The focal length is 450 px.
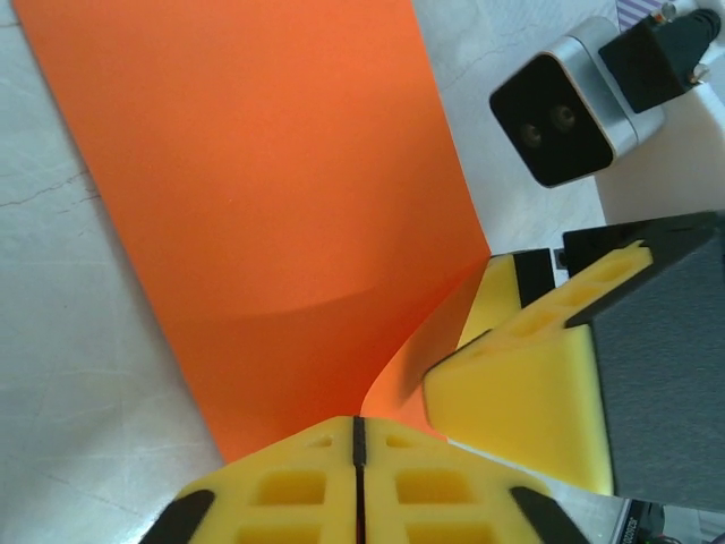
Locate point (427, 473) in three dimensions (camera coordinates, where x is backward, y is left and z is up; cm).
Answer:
(-7.0, -1.1, -3.2)

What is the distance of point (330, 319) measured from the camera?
137 mm

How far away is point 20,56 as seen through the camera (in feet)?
0.297

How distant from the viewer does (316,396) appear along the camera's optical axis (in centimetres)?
13.2

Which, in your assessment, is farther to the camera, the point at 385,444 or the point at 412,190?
the point at 412,190

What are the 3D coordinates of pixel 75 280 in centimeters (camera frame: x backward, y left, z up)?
(-9.6, 6.1, -0.2)

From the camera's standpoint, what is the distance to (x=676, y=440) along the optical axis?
0.289 feet

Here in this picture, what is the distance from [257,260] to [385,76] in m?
0.090

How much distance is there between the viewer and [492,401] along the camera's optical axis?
3.82 inches

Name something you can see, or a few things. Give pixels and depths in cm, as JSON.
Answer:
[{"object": "sheet", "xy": [272, 193], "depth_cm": 12.7}]

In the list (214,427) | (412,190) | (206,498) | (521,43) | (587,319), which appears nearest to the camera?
(206,498)

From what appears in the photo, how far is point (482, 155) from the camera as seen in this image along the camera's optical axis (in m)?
0.228

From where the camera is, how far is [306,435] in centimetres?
8.0

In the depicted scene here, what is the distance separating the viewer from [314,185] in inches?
5.43

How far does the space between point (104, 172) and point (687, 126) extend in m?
0.152

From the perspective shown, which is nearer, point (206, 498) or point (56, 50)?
point (206, 498)

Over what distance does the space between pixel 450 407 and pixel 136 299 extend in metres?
0.078

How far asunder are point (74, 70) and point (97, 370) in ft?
0.215
